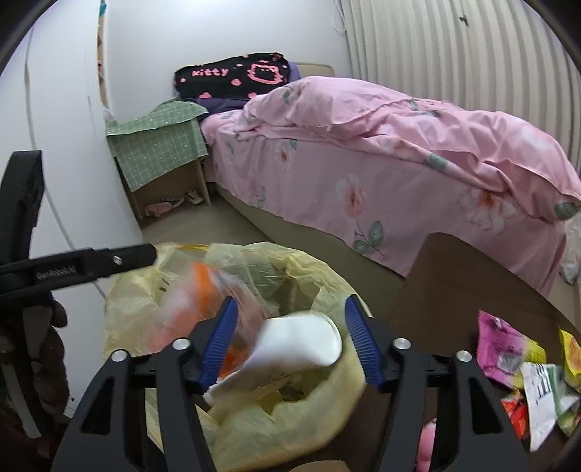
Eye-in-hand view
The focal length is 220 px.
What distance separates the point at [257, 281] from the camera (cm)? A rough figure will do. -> 27 cm
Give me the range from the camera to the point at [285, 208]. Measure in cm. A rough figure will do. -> 82 cm
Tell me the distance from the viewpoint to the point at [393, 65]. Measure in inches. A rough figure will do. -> 62 in
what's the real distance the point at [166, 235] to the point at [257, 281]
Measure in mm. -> 1360 mm
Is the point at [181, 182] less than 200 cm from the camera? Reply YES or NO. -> YES
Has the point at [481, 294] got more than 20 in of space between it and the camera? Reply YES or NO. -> NO
